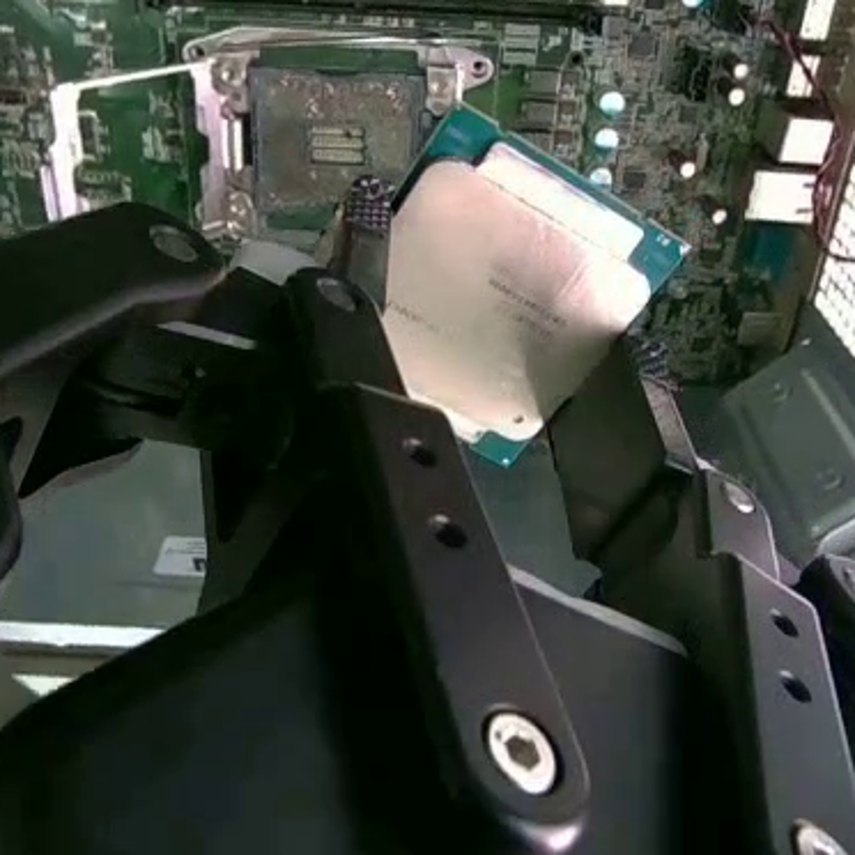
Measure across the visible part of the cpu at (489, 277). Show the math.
Real size ≈ 4.3 cm
Opposite edges: (393, 205), (599, 360)
Size in the image = √((599 - 393)² + (360 - 205)²) = 258 px
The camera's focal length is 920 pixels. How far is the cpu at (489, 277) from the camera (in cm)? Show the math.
Distance from the camera = focal length × real size / size in the image = 920 × 4.3 / 258 = 15.3 cm
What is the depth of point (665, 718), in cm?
8.1
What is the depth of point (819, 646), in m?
0.091
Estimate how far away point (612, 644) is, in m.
0.086
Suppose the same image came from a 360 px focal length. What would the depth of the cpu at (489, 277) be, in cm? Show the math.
Distance from the camera = focal length × real size / size in the image = 360 × 4.3 / 258 = 6.0 cm
